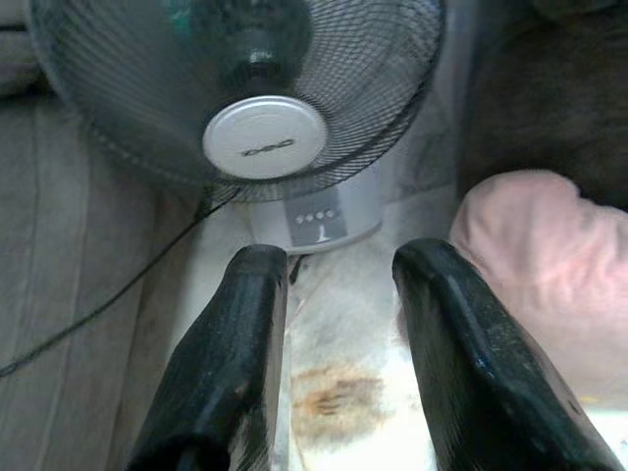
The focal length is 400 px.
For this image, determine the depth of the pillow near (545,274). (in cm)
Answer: ~37.8 cm
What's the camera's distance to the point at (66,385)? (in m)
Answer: ~0.370 m
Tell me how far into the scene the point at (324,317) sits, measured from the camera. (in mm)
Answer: ~707 mm
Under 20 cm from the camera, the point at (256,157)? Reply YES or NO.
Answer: NO
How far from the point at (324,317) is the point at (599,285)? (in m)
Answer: ~0.431 m
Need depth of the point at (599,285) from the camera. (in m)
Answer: ~0.373 m
